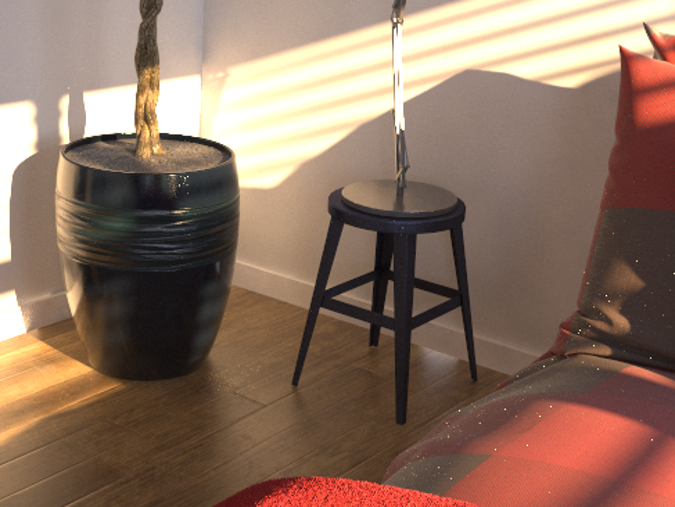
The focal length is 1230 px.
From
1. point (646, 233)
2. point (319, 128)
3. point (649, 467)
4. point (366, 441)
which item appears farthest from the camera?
point (319, 128)

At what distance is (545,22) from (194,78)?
116 cm

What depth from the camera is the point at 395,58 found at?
9.68 feet

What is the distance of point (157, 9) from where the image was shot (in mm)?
2910

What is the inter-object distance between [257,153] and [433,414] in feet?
3.39

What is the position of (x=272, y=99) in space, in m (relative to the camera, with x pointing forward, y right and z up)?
(3.51, -0.18, 0.44)

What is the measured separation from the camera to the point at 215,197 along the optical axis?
9.67 ft

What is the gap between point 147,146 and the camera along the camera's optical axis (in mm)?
3017

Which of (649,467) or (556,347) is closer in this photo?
(649,467)

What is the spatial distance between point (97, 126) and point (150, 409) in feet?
2.82

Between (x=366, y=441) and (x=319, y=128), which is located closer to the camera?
(x=366, y=441)

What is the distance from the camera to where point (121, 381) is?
3077 mm

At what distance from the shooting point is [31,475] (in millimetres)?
2629

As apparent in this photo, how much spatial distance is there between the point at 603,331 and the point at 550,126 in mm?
997

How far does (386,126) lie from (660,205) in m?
1.29

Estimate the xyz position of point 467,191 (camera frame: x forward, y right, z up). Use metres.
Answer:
(3.17, 0.34, 0.16)

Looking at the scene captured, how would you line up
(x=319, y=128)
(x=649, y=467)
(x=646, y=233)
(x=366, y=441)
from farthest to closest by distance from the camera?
(x=319, y=128) > (x=366, y=441) > (x=646, y=233) > (x=649, y=467)

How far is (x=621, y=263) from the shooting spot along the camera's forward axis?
82.8 inches

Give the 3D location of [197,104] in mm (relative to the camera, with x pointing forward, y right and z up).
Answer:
(3665, -407, 438)

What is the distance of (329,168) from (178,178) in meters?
0.66

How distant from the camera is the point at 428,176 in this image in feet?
10.6

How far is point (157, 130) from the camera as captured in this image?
9.90 ft
